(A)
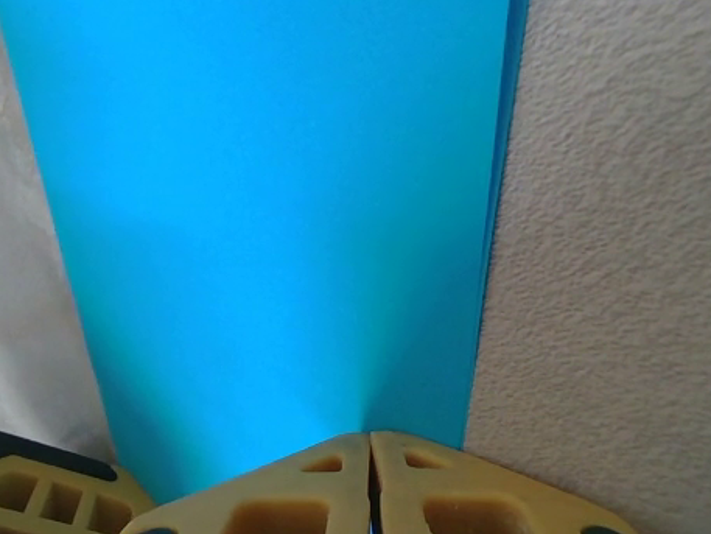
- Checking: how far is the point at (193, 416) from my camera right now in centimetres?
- 12.9 cm
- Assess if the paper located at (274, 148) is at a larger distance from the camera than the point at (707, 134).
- Yes
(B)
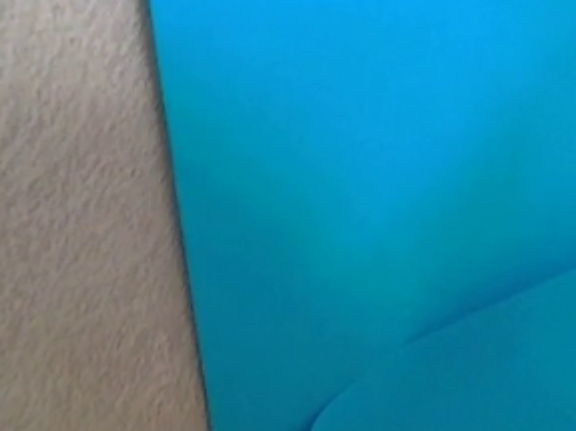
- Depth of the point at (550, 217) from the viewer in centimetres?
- 11.7 cm
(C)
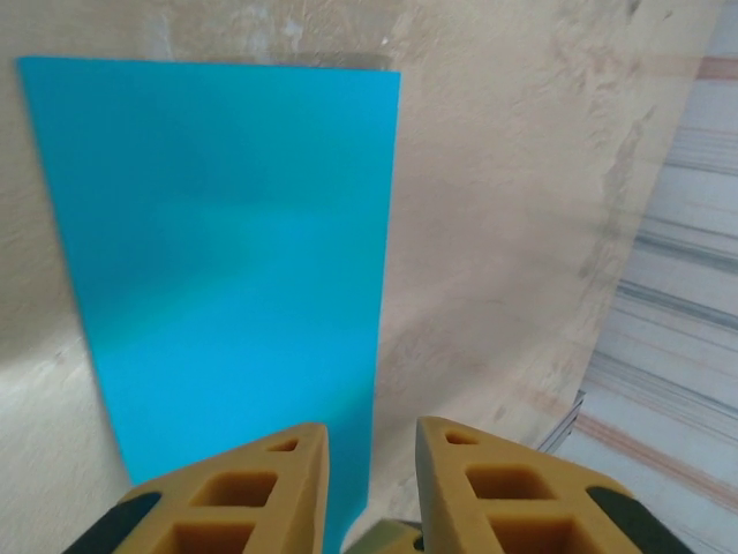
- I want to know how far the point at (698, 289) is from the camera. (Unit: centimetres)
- 57.2 cm
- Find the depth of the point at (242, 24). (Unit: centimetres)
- 10.2 cm
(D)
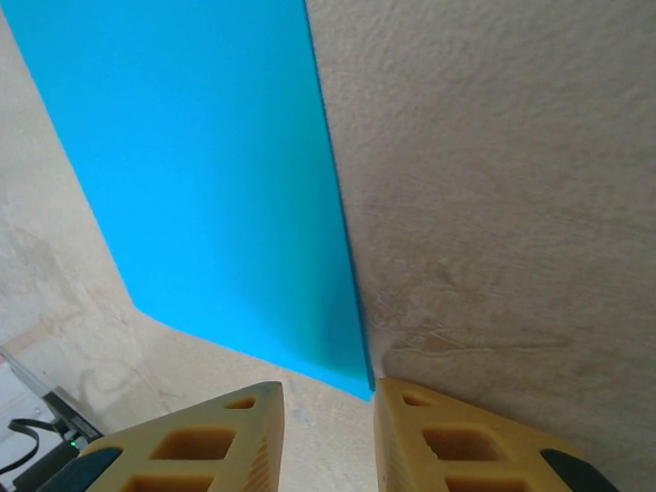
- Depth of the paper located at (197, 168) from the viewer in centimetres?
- 9.6 cm
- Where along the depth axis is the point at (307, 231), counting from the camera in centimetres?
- 8.4 cm
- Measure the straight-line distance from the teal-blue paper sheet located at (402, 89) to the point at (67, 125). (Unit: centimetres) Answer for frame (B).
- 4.1 cm
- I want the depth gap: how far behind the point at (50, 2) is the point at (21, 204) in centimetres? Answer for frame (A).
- 4.4 cm
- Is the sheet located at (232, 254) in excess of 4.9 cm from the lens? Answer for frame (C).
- Yes
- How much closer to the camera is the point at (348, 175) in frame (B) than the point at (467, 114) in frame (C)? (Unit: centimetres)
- 9.8 cm
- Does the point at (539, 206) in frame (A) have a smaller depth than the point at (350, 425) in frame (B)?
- Yes
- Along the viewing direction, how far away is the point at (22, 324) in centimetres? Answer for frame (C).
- 8.9 cm
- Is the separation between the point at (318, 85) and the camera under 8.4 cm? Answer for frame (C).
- No
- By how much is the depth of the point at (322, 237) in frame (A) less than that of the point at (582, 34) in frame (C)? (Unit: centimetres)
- 16.0 cm
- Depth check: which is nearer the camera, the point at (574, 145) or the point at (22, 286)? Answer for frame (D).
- The point at (574, 145)
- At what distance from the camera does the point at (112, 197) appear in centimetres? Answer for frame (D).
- 13.1 cm
